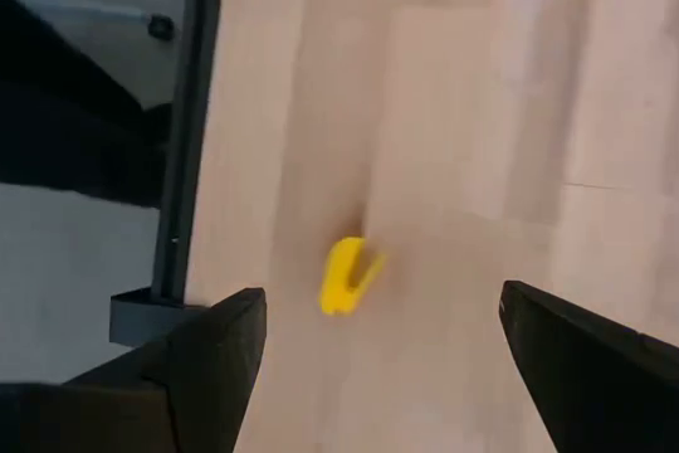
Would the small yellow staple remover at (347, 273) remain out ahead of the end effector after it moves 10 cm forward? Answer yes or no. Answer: No
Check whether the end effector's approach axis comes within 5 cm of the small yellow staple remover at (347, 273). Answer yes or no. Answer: Yes
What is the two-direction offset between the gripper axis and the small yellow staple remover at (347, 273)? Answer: Left: 0.8 cm; down: 3.1 cm
